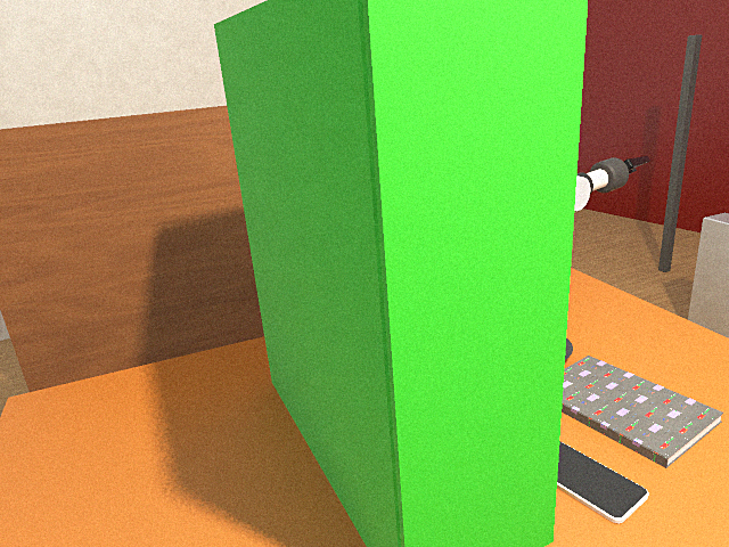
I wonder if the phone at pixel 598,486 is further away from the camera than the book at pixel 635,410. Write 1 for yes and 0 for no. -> 0
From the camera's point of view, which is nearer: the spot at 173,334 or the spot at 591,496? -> the spot at 591,496
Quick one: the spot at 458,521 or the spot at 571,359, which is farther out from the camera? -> the spot at 571,359
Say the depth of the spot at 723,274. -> 211.6cm
